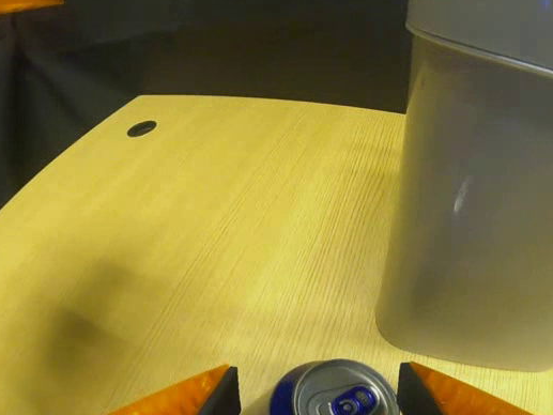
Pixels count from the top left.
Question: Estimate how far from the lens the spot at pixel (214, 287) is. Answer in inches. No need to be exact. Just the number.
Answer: 10

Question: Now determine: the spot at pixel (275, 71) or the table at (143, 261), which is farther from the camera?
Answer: spot at pixel (275, 71)

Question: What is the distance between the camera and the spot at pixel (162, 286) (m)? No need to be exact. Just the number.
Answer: 0.26

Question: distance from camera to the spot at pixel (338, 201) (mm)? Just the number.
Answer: 320

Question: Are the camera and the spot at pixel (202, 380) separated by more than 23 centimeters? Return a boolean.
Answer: false

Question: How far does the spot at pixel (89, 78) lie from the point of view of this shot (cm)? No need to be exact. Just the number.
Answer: 56

